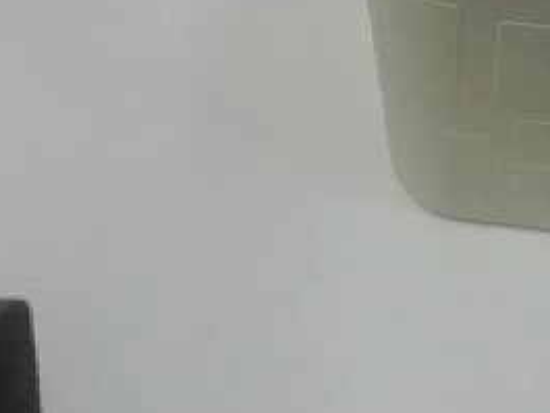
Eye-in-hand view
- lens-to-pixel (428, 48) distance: 32 cm.
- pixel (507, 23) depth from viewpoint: 30 cm.
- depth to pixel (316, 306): 40 cm.
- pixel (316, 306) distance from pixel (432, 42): 13 cm.
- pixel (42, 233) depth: 44 cm.
